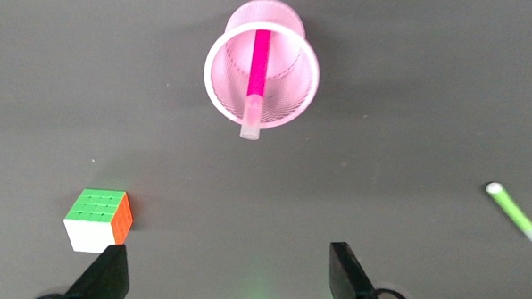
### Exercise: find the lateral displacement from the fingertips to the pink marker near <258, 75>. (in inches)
right by 0.6 inches

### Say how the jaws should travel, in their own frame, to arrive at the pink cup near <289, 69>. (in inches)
right by 1.9 inches, up by 4.5 inches, forward by 8.2 inches

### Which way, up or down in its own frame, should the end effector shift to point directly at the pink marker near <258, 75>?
up

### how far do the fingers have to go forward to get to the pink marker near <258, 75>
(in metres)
0.142 metres

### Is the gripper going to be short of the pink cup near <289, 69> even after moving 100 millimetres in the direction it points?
yes

